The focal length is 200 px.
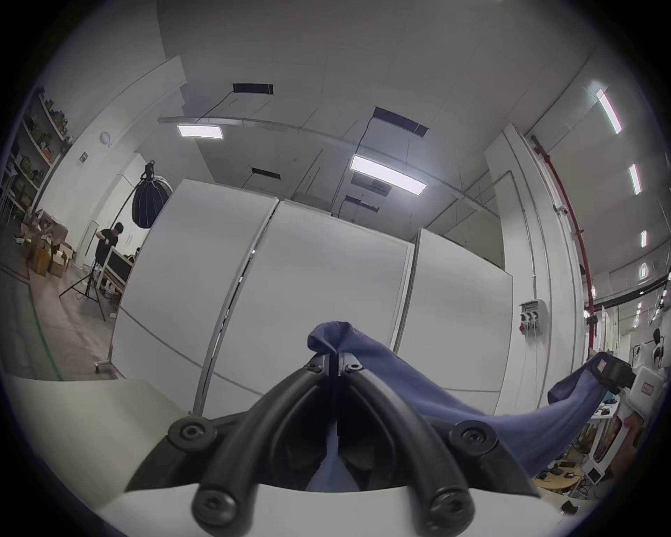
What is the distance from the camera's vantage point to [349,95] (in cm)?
313.8

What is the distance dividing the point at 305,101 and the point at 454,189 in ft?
12.644

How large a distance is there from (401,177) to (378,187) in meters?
3.234

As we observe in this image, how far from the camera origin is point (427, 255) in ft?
4.409

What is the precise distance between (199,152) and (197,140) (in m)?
0.586

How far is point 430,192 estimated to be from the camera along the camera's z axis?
17.042 feet

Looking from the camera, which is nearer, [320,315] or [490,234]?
[320,315]

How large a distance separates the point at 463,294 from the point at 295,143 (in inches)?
221.67

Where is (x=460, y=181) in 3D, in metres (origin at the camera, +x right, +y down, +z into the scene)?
(3.277, -2.323, 4.240)

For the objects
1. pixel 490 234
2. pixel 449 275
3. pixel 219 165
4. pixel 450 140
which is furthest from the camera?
pixel 219 165

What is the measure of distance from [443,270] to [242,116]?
604.5cm

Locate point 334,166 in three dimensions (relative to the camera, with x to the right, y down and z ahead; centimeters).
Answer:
(-3.1, -307.2, 543.0)

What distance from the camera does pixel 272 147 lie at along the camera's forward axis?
5.174 m

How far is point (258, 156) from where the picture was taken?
5694 mm

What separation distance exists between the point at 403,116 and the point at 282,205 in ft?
12.732

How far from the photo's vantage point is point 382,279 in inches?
49.41

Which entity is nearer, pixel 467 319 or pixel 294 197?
pixel 467 319

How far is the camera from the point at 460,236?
6.173 metres

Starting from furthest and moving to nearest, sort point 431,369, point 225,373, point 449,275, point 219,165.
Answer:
point 219,165
point 449,275
point 431,369
point 225,373

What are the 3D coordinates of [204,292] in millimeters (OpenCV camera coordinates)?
(-814, 141, 1058)

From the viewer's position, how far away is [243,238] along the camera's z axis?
3.921 ft

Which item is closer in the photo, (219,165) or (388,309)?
(388,309)

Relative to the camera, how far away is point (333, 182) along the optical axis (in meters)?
6.079
